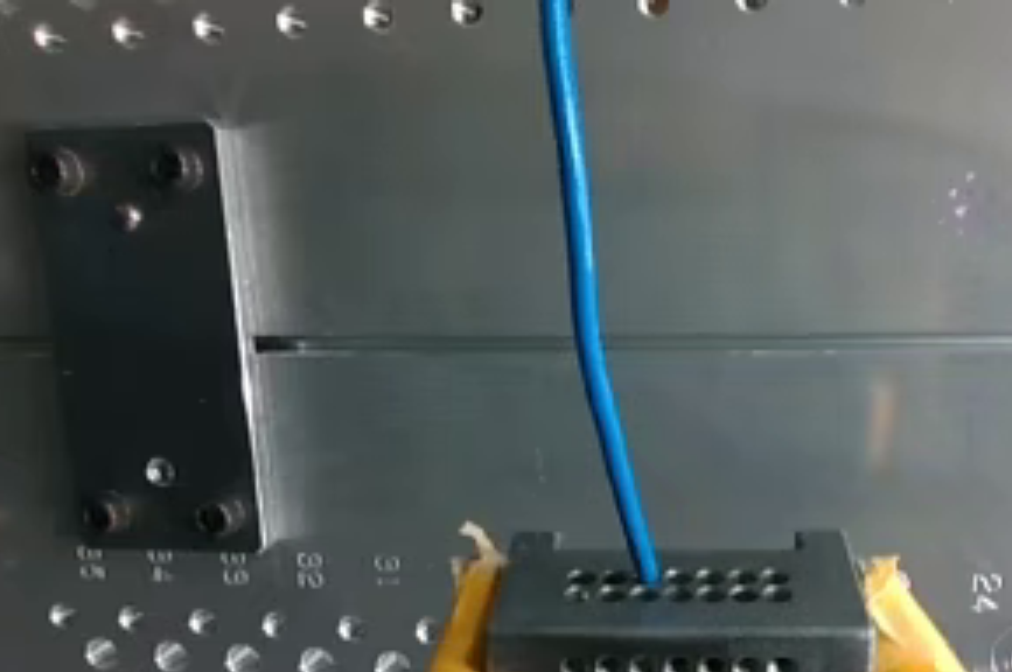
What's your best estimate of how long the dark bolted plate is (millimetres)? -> roughly 99mm
